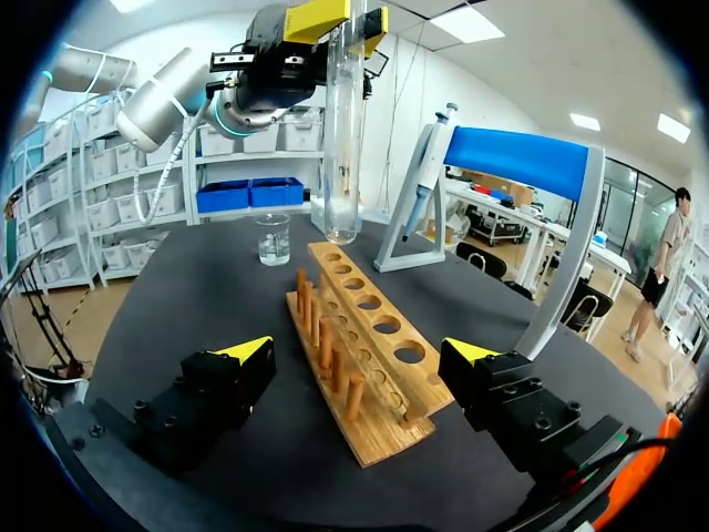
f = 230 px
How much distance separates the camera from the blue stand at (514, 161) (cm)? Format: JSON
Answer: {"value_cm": 21.8}
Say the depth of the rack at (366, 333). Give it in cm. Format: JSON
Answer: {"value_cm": 16.3}
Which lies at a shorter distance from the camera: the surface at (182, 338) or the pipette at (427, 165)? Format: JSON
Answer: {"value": "surface at (182, 338)"}
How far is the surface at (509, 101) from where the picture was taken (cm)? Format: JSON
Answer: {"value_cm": 296.6}
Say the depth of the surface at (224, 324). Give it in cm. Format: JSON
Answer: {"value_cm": 25.7}
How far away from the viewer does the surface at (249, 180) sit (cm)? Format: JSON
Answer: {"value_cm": 193.6}
